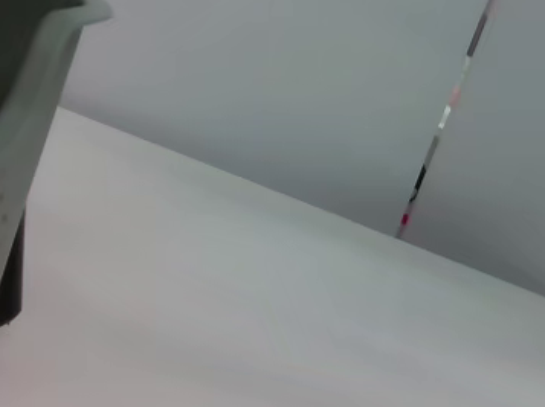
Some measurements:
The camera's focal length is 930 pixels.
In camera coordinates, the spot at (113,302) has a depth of 0.543 m.
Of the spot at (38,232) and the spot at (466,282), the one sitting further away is the spot at (466,282).
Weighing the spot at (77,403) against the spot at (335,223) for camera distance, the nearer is the spot at (77,403).
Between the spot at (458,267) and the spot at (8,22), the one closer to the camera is the spot at (8,22).
